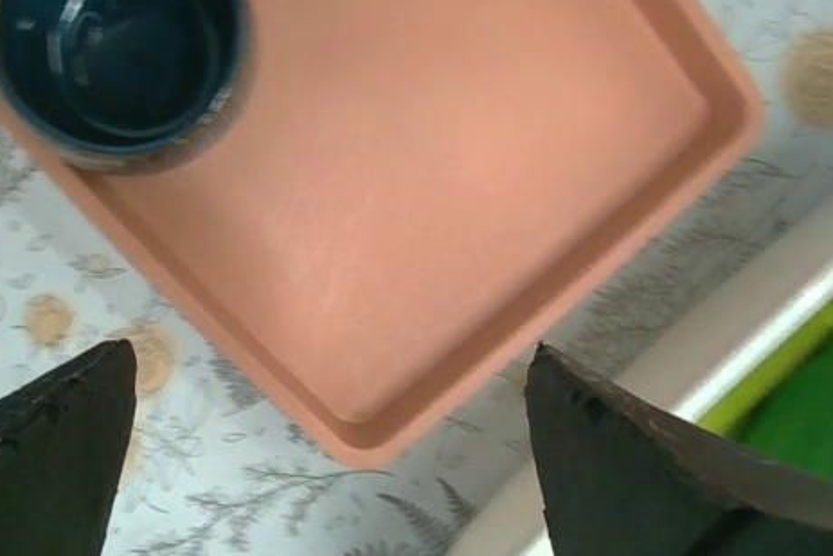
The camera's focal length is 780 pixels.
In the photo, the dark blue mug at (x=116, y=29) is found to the left of the gripper.
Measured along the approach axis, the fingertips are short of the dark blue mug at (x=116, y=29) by 166 mm.
